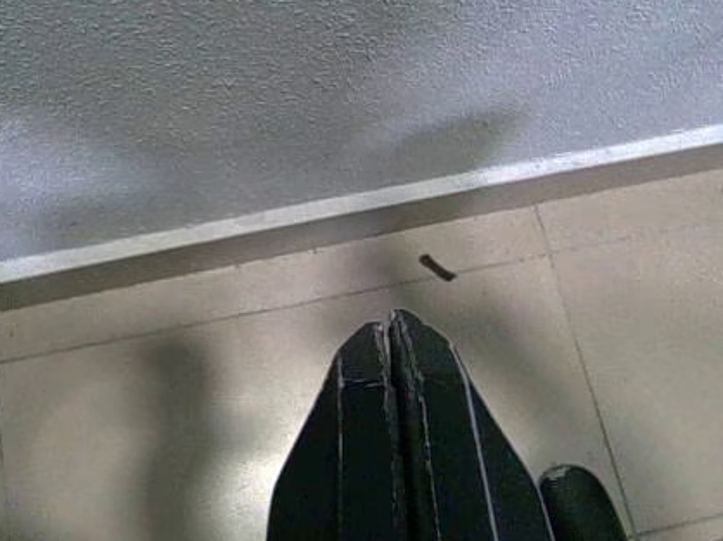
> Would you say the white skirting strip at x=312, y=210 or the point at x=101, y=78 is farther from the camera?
The white skirting strip at x=312, y=210, I'd say.
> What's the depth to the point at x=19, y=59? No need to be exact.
294mm from the camera.
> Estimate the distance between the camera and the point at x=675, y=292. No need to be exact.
742mm, roughly.
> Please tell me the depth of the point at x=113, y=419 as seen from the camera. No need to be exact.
642mm from the camera.
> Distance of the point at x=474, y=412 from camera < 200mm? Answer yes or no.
Yes.
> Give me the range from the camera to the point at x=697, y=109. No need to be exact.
Depth: 605mm.
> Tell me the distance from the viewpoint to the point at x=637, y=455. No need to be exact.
Depth: 699mm.
